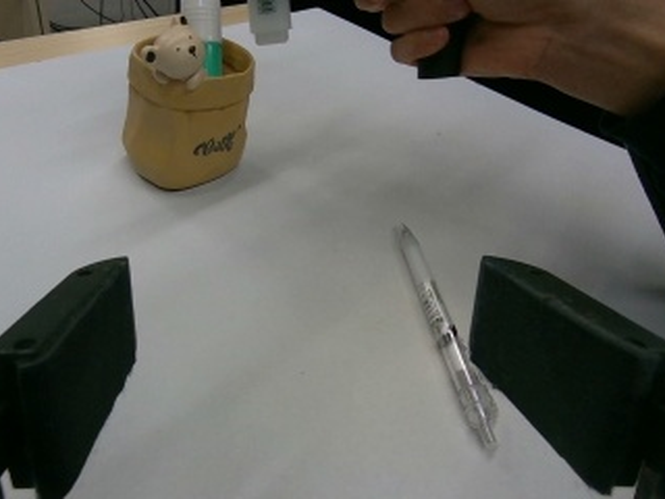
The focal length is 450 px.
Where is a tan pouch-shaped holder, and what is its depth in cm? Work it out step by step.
Position in the image: (183, 136)
Opposite edges: (127, 108), (243, 118)
Size in pixels = sqrt((243 - 127)^2 + (118 - 108)^2) = 116 px
True size: about 7.3 cm
Depth = focal length * true size / size in pixels = 450 * 7.3 / 116 = 28.3 cm
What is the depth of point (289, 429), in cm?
20.3
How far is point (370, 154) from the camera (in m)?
0.381
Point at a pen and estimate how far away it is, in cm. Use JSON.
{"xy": [470, 387], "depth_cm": 22.5}
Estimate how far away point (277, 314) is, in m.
0.247
